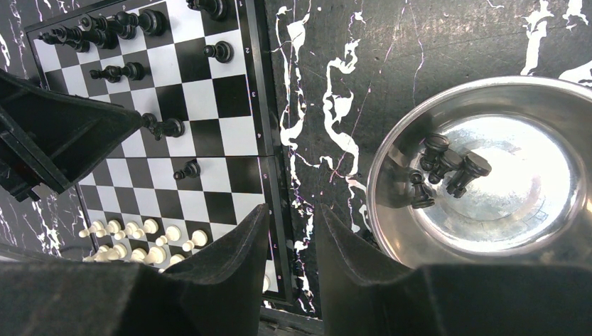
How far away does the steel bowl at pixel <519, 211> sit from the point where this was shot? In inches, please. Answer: 7.7 inches
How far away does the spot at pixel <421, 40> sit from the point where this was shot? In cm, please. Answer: 19.4 centimetres
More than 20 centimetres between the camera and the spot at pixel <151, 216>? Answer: Yes
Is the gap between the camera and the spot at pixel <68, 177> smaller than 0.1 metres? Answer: No
